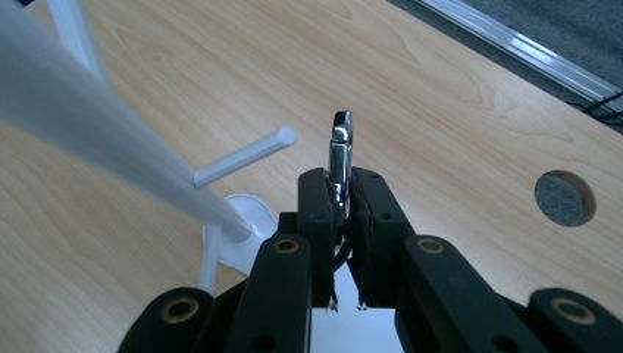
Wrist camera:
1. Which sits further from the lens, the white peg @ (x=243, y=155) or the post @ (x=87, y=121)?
white peg
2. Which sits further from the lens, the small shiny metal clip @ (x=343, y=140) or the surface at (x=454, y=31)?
surface at (x=454, y=31)
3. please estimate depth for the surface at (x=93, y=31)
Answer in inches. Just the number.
13.1
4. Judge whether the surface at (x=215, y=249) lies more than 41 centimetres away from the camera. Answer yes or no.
No
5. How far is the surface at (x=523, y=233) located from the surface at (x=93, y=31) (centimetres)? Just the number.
45.6
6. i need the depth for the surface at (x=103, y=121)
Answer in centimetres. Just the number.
7.8
